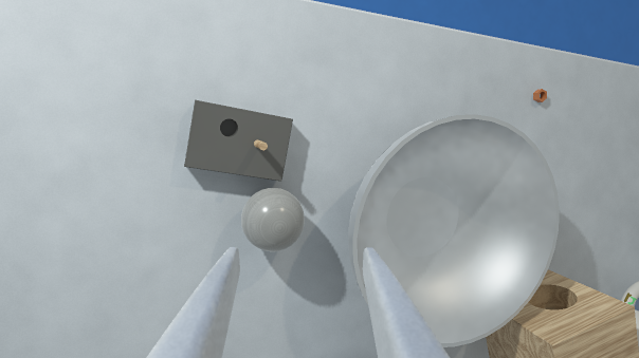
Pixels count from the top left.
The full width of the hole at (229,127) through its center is 0.5 inches.
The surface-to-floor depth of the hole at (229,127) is 0.5 inches.
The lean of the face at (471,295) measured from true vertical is 36 deg.
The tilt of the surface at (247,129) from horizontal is 0 deg.
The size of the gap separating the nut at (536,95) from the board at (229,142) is 8.4 inches.
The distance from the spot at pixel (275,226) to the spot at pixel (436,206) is 5.7 inches.
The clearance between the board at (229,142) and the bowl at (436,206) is 2.0 inches.
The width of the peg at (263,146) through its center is 0.2 inches.
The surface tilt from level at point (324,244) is 0 deg.
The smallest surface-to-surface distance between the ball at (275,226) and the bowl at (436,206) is 1.2 inches.
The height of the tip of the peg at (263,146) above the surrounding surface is 0.9 inches.
